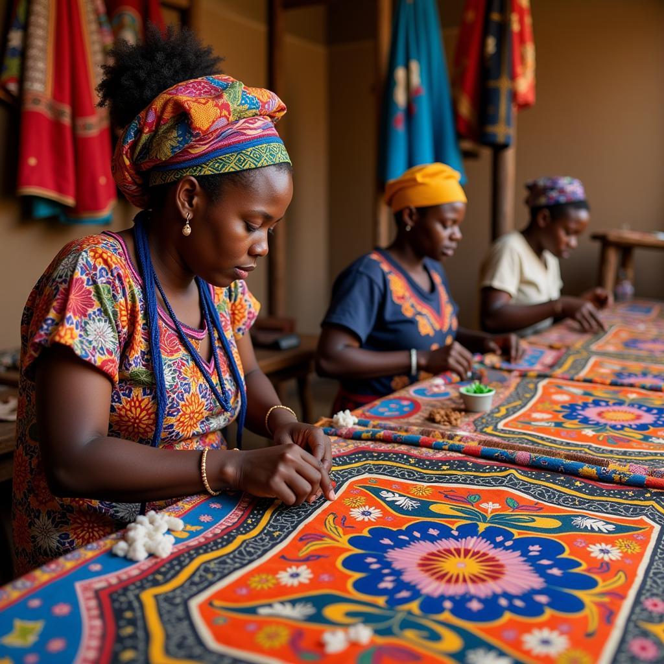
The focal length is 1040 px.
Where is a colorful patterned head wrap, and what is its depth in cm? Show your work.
Position in the image: (198, 135)
Endpoints: (112, 165), (284, 106)
Size in the image = √((284 − 112)² + (165 − 106)²) = 182 px
Real size ≈ 26.2 cm
Distance from the camera = focal length × real size ÷ size in the image = 1040 × 26.2 ÷ 182 = 149.7 cm
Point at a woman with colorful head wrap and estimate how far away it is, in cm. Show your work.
Position in the image: (161, 316)
Endpoints: (117, 527), (209, 49)
Size in the image = √((209 − 117)² + (527 − 49)²) = 487 px
Real size ≈ 71.2 cm
Distance from the camera = focal length × real size ÷ size in the image = 1040 × 71.2 ÷ 487 = 152.0 cm
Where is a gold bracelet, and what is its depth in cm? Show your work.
Position in the image: (205, 474)
Endpoints: (203, 449), (211, 495)
Size in the image = √((211 − 203)² + (495 − 449)²) = 47 px
Real size ≈ 6.3 cm
Distance from the camera = focal length × real size ÷ size in the image = 1040 × 6.3 ÷ 47 = 139.4 cm
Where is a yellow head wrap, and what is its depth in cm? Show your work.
Position in the image: (425, 187)
Endpoints: (385, 193), (458, 182)
Size in the image = √((458 − 385)² + (193 − 182)²) = 74 px
Real size ≈ 17.8 cm
Distance from the camera = focal length × real size ÷ size in the image = 1040 × 17.8 ÷ 74 = 250.2 cm
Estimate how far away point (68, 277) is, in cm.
143.3
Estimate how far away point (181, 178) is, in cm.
149.3
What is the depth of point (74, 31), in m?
3.067
